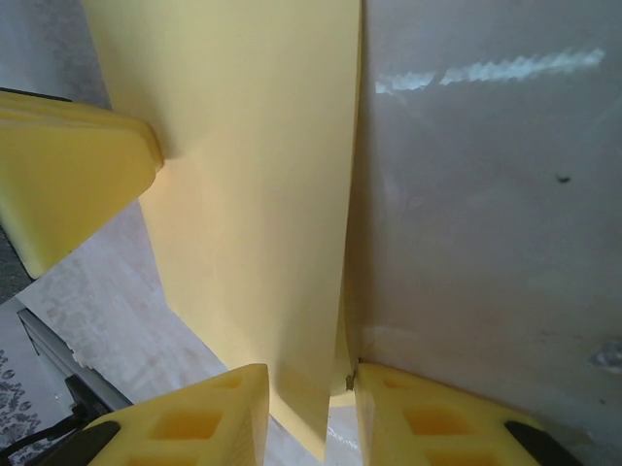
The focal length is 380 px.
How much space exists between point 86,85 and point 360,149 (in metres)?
0.113

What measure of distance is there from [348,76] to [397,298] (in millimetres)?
42

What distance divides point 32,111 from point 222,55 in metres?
0.047

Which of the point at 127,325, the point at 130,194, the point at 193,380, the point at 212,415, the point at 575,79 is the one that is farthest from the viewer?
the point at 127,325

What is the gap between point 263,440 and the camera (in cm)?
8.7

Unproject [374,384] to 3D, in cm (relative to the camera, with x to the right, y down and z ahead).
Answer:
(1.3, 3.0, 7.7)

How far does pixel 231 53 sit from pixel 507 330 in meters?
0.075

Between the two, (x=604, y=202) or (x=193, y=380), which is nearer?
(x=604, y=202)

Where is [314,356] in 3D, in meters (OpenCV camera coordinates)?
(0.001, 0.030, 0.096)

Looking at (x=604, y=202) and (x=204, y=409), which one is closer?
(x=604, y=202)

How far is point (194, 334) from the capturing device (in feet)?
0.489

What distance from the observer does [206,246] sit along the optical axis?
11.6 centimetres

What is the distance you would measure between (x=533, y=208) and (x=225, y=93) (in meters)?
0.065

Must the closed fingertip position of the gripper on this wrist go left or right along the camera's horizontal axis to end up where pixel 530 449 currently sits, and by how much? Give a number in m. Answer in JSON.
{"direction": "right", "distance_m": 0.032}

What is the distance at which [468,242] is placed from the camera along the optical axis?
0.062 metres

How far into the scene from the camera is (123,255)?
0.553 ft

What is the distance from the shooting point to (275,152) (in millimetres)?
81

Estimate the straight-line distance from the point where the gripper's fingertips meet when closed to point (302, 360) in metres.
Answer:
0.008

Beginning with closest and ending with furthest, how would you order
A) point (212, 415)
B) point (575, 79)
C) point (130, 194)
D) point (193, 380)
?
point (575, 79) → point (212, 415) → point (130, 194) → point (193, 380)

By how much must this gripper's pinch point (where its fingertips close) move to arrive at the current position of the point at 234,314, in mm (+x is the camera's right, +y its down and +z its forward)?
(-24, -11, 25)

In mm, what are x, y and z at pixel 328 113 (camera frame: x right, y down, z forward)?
(3, -22, 69)

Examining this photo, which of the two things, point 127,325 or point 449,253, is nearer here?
point 449,253

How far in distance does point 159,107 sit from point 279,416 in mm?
98

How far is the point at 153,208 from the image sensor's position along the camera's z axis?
13.1 cm

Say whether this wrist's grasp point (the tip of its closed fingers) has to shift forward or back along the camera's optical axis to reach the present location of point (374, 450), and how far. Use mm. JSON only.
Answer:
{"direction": "back", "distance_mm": 24}

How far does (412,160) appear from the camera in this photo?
63 millimetres

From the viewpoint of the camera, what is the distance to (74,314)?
0.282m
